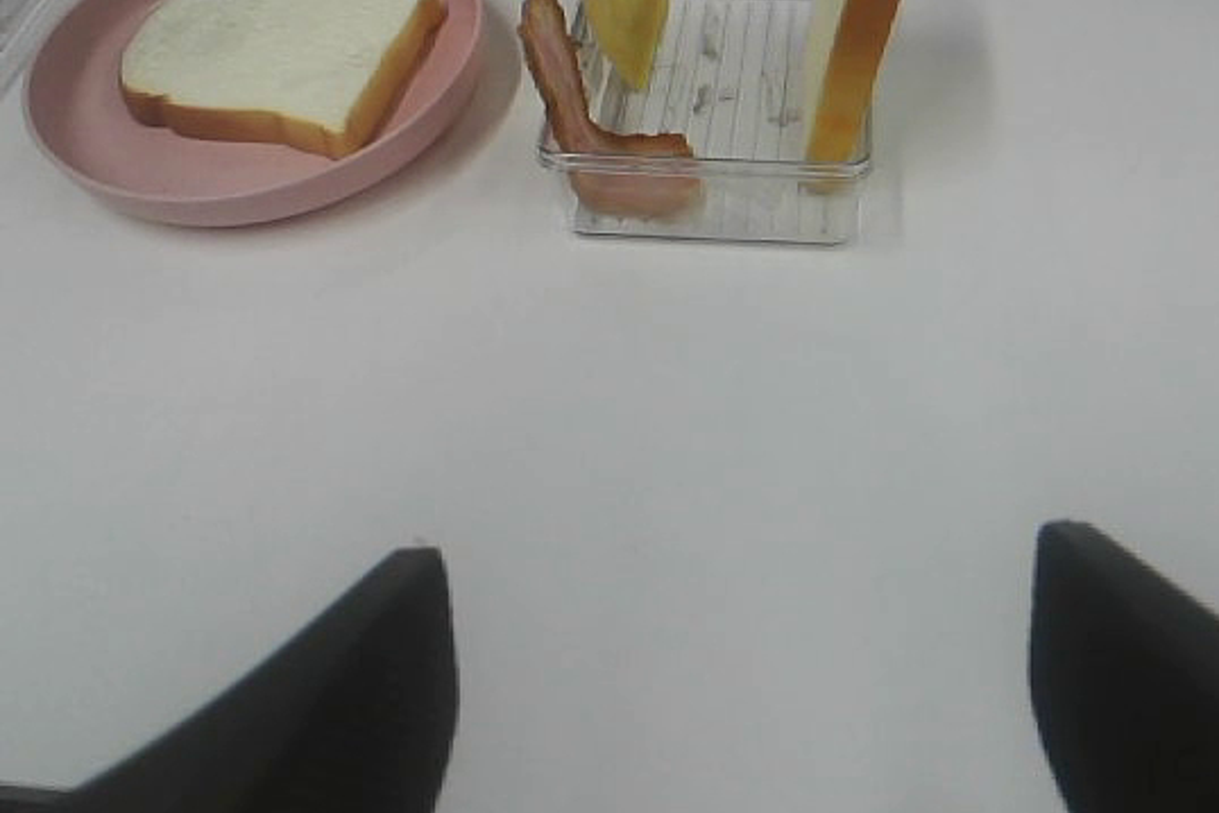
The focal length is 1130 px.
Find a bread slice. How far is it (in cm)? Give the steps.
Pixel: (295, 60)
Opposite edges: (124, 53), (411, 73)
Apparent span = √((411 - 124)² + (73 - 53)²) = 288 px
Physical span ≈ 13.0 cm
Distance from the camera = focal length × physical span / apparent span = 1130 × 13.0 / 288 = 51.0 cm
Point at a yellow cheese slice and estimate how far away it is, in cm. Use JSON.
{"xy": [626, 7], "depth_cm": 54.2}
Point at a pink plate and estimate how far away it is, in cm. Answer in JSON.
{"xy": [148, 173], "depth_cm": 50.2}
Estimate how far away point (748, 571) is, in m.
0.380
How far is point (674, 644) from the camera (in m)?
0.364
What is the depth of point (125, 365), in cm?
44.3
